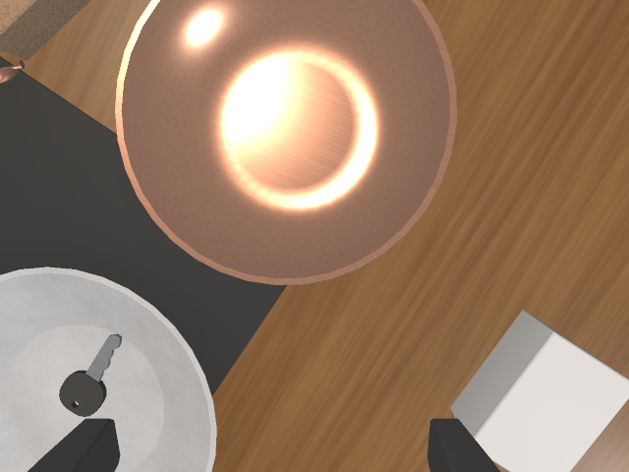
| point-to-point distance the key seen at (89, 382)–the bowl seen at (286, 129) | 17.0 cm |
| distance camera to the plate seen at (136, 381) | 23.8 cm |
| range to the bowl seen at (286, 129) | 21.7 cm |
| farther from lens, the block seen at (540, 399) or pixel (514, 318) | pixel (514, 318) |
